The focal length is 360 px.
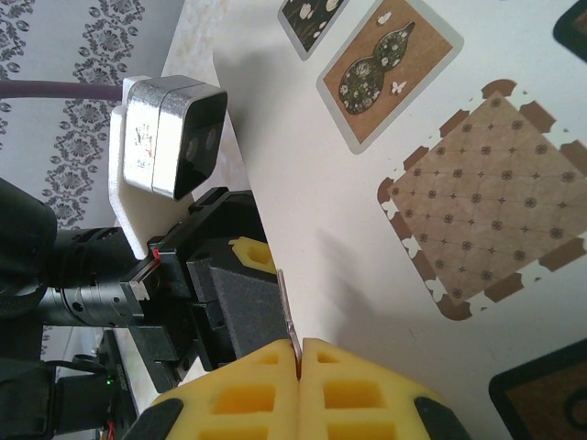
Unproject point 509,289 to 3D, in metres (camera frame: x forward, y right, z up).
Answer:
(0.069, 0.041, -0.013)

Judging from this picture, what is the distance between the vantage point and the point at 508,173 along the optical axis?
0.071m

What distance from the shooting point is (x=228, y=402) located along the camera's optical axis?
7.0 centimetres

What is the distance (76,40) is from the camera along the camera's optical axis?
53.9cm

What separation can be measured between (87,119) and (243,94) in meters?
0.541

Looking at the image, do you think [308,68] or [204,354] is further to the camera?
[204,354]

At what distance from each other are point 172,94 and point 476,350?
0.121 metres

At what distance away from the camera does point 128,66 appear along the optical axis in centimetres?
58.8

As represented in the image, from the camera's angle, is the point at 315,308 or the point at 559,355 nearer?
the point at 559,355

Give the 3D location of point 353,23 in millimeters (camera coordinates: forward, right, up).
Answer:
(115, 19, 64)

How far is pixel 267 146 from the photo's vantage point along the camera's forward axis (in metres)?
0.142

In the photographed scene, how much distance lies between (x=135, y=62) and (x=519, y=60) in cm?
64.6

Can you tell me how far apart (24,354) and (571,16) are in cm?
26.8

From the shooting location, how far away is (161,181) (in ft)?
0.451

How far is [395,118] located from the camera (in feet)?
0.314

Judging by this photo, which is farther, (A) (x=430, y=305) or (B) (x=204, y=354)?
(B) (x=204, y=354)

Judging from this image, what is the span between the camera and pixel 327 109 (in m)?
0.118

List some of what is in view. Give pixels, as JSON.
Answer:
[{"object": "key", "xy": [286, 303]}]
